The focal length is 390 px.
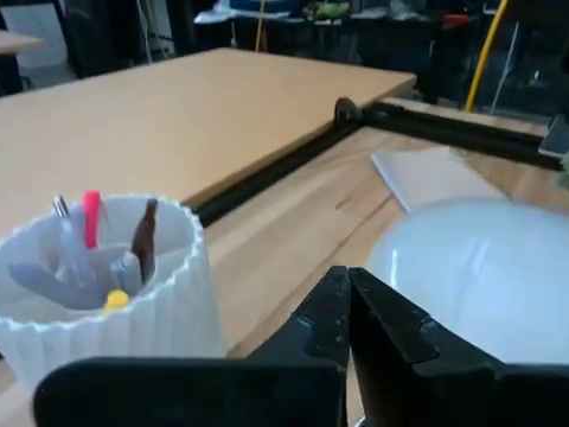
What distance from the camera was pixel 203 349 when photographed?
9.04 inches

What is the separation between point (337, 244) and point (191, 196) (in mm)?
213

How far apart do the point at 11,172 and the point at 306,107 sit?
0.53 m

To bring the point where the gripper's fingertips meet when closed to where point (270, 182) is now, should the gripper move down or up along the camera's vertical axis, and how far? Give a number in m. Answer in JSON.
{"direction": "up", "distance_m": 0.063}

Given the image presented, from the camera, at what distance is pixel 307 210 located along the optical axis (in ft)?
1.53

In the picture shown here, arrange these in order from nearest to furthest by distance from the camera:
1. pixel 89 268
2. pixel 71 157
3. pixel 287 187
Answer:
pixel 89 268, pixel 287 187, pixel 71 157

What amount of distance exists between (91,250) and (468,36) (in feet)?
7.64

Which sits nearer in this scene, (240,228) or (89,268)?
(89,268)

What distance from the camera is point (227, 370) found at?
0.03 meters

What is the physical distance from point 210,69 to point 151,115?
1.313 feet

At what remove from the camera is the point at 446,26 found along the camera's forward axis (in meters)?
1.91

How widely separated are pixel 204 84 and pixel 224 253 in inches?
27.58

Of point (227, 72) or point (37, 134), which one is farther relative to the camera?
point (227, 72)

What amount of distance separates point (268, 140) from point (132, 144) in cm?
23.3

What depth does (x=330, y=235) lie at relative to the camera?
421mm

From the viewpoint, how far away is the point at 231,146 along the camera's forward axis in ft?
2.12

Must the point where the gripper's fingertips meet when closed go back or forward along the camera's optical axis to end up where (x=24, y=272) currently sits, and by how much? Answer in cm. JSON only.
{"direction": "forward", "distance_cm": 8.0}

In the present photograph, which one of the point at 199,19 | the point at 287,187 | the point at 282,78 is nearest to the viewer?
the point at 287,187

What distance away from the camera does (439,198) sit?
46.4 centimetres

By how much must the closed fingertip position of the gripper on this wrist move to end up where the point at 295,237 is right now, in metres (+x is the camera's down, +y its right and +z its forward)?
(0.006, -0.002, 0.311)

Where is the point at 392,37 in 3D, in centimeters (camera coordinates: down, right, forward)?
(-96.7, 59.6, 208.2)

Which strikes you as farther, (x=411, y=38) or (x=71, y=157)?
(x=411, y=38)

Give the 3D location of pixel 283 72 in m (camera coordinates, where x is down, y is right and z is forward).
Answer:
(-0.392, -0.001, 1.075)

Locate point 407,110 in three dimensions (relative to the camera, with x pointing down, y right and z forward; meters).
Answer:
(-0.193, 0.231, 0.713)

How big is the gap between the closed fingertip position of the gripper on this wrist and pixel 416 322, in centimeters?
4.1

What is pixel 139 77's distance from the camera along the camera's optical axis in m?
1.07

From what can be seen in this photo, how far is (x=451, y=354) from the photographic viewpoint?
0.190ft
